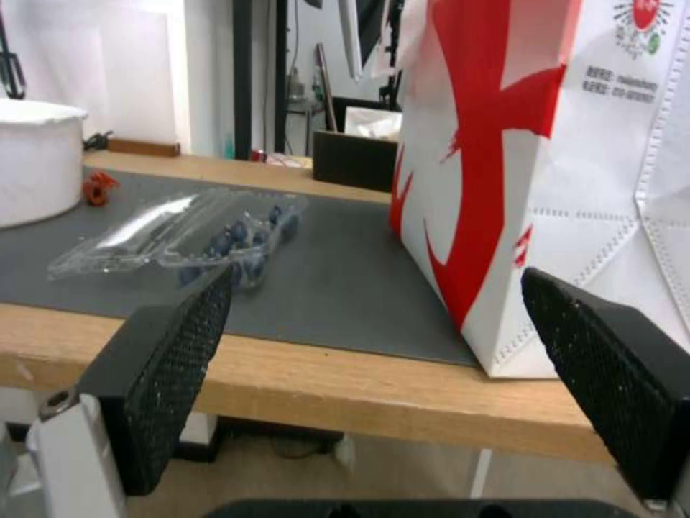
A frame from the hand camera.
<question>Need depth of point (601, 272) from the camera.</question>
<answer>around 9.6 inches</answer>
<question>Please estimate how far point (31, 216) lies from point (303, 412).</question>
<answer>around 15.5 inches</answer>
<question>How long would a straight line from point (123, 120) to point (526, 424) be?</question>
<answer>around 36.6 inches</answer>
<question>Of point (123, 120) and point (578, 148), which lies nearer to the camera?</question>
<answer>point (578, 148)</answer>
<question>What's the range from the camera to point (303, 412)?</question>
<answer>around 9.4 inches</answer>
